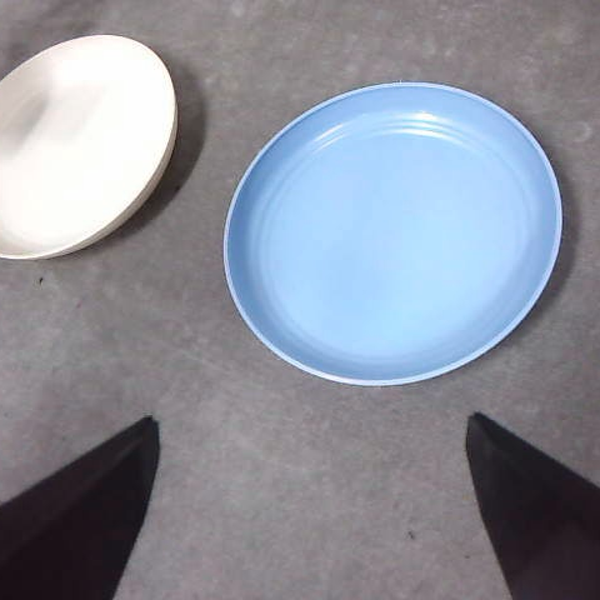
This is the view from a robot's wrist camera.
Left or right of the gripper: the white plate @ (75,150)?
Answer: left
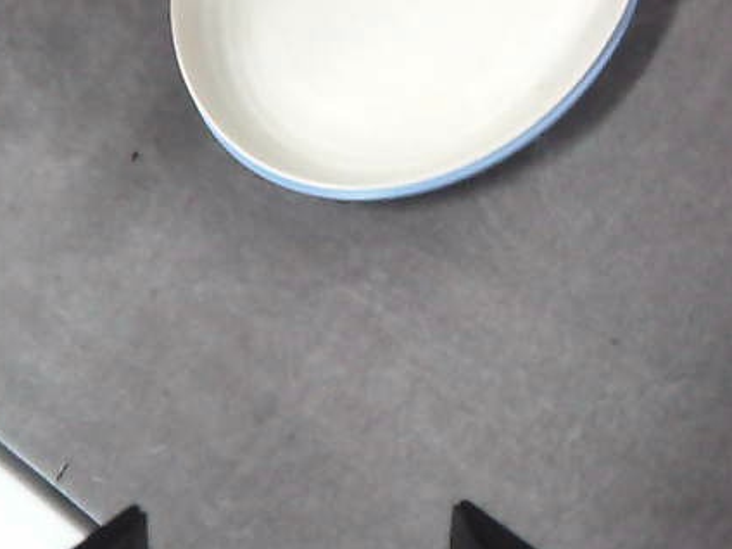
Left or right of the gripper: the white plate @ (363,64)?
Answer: right
